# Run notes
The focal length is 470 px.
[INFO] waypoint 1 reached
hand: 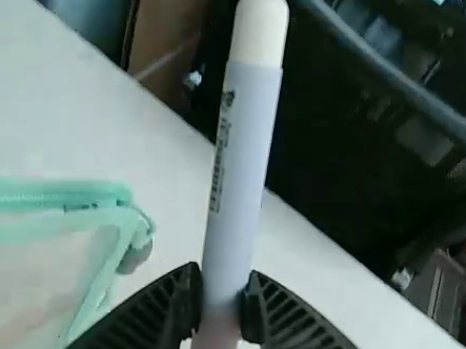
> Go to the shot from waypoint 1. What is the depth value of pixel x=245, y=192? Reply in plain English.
About 12.3 centimetres from the camera.
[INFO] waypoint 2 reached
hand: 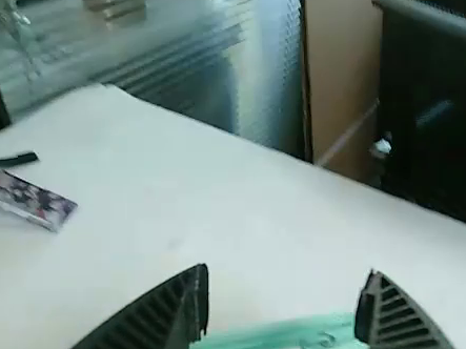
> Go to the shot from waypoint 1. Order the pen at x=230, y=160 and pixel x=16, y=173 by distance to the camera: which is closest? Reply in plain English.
The pen at x=230, y=160 is in front.
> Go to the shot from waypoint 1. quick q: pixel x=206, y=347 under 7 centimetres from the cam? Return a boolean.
False
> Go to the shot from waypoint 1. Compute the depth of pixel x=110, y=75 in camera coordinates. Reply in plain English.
I'd estimate 58.7 centimetres.
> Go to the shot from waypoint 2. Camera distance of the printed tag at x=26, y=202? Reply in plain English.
Maybe 53.3 centimetres.
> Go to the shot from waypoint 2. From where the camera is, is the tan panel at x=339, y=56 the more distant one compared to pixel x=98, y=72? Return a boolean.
True
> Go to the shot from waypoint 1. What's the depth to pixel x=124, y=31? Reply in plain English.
It's 118.6 centimetres away.
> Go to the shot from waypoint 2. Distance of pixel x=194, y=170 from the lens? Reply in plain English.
Maybe 60.1 centimetres.
